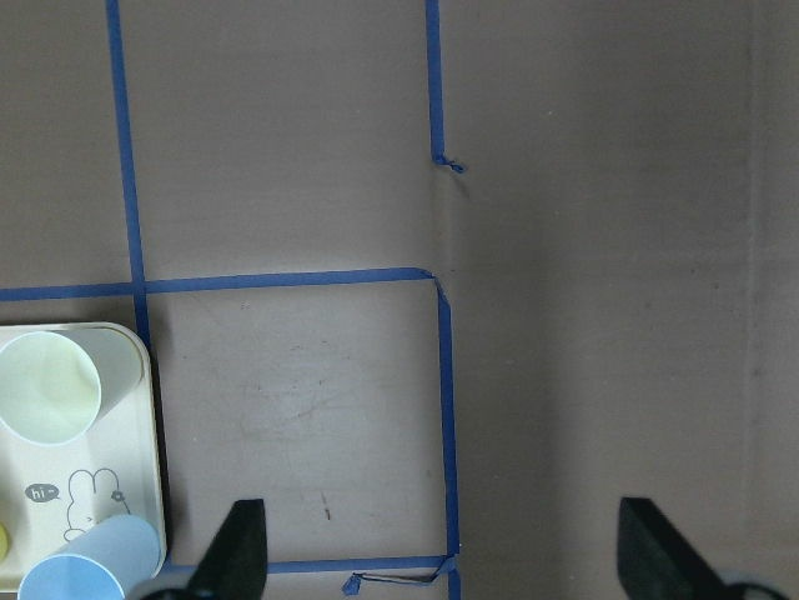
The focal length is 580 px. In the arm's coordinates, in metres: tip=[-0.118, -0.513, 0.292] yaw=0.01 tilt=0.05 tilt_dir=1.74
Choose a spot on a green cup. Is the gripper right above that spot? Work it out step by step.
Green cup: at (46, 386)
Spot straight below the gripper: (424, 350)
Offset right in the image ≈ -0.286 m
Offset up in the image ≈ -0.018 m
Image right, in the arm's axes = (cos(yaw), sin(yaw)) = (cos(0.01), sin(0.01)) = (1.000, 0.010)
Image up, in the arm's axes = (-sin(yaw), cos(yaw)) = (-0.010, 1.000)
Move = offset right * image right + offset up * image up = -0.286 * (1.000, 0.010) + (-0.018) * (-0.010, 1.000) = (-0.286, -0.021) m
Target = tip + move = (-0.118, -0.513) + (-0.286, -0.021) = (-0.404, -0.534) m
Distance to move = sqrt((-0.286)^2 + (-0.021)^2) = 0.287 m
Lined up (within 0.02 m)? 0.287 >= 0.02, so no
